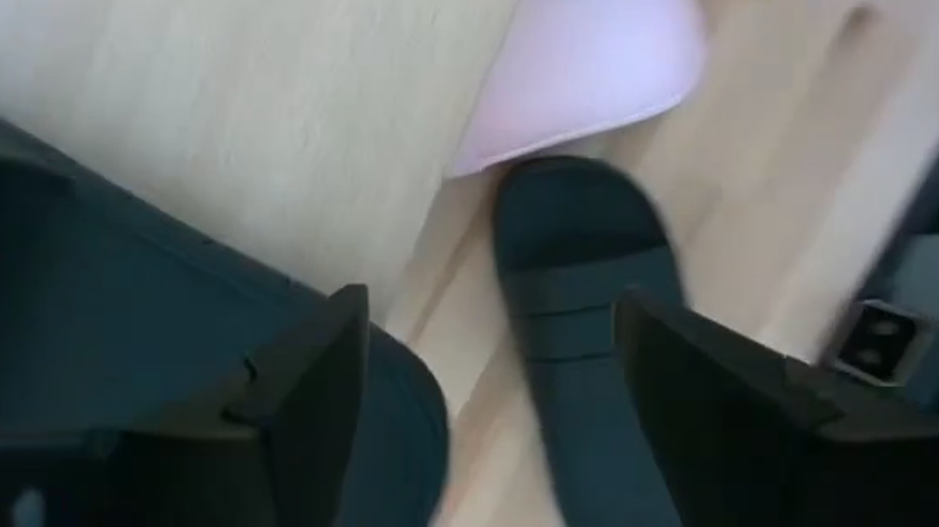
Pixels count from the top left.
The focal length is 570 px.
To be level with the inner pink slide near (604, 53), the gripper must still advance 21cm.
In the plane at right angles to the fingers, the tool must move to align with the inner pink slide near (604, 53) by 7cm right and 3cm up.
